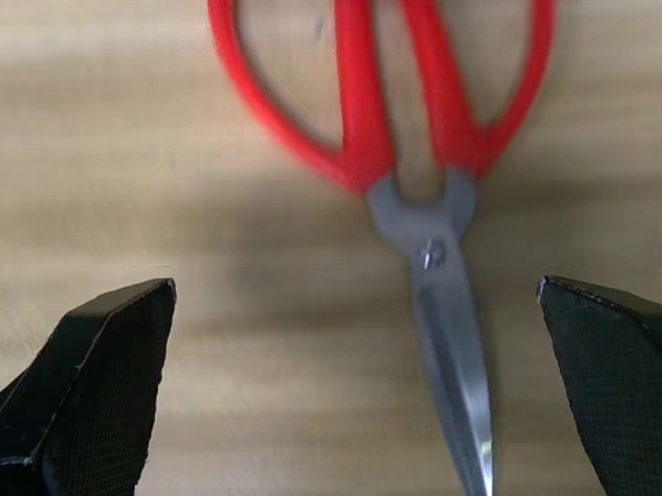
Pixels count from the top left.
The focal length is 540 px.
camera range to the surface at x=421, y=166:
0.138 metres
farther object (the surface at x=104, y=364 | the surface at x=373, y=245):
The surface at x=373, y=245
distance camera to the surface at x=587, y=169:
0.139 metres
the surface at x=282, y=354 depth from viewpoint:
0.129 metres
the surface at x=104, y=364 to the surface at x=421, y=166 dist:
0.093 metres
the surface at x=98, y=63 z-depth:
0.141 metres
